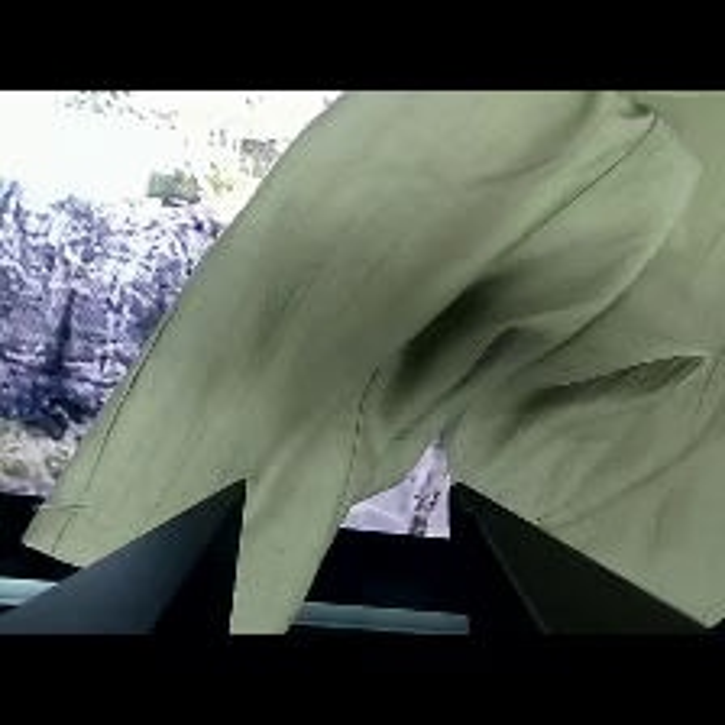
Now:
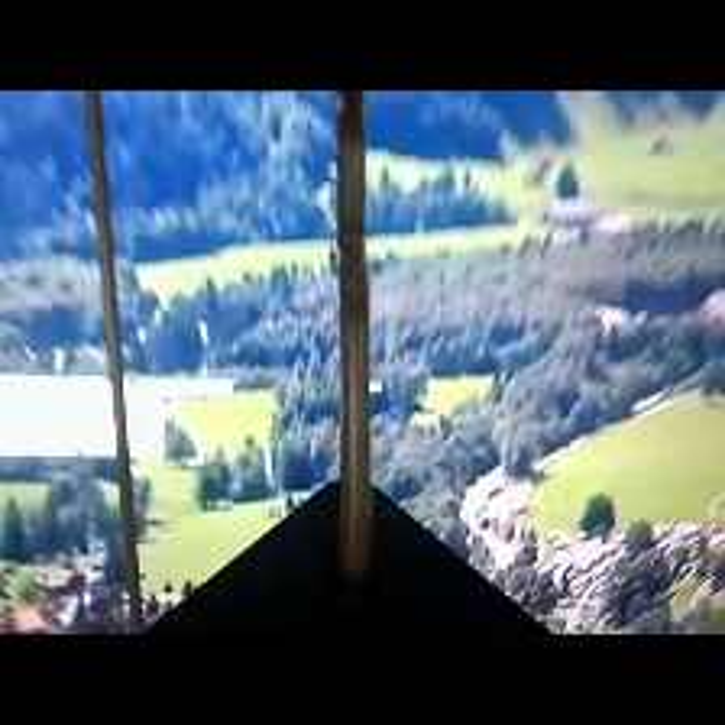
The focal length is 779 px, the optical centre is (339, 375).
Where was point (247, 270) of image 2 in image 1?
out of view
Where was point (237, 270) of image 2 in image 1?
out of view
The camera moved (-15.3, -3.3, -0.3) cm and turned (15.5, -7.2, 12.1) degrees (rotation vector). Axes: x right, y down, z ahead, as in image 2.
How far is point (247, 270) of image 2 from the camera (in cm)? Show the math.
Same point in image 1: out of view, so can't triangulate
Estimated depth ~ 26.1 cm
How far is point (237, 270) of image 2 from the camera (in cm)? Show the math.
Same point in image 1: out of view, so can't triangulate
Estimated depth ~ 26.1 cm
